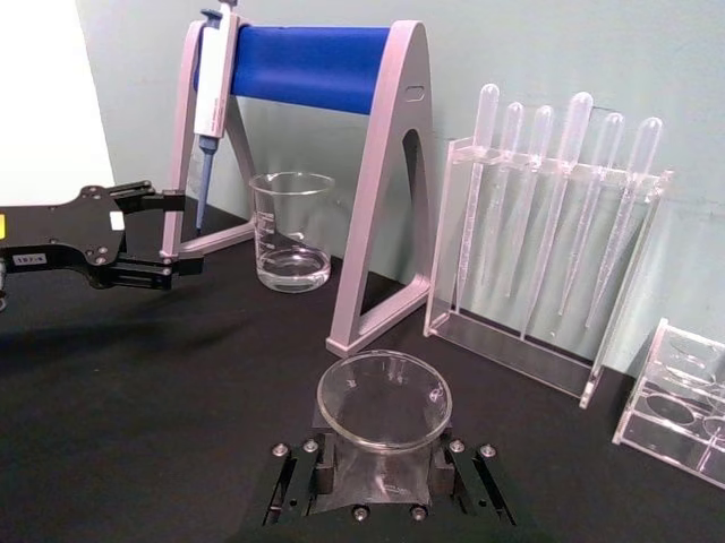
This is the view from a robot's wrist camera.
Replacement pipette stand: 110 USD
Query: What's the depth to pixel (205, 302), in millimeters? Number only.
Result: 473
Query: Seen from the camera, which is farther off, pixel (193, 270) or pixel (357, 131)?
Result: pixel (357, 131)
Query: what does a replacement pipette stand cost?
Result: It costs 110 USD.
Query: How far away does the flask at (384, 403) sit from the point where this was shot, in millimeters? Number only.
Result: 166
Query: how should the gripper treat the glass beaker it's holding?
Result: Gently, with light grip force
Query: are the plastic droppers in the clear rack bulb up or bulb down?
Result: They're standing with their bulbs up.
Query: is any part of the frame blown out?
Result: Yes, the upper left corner is washed out to pure white.
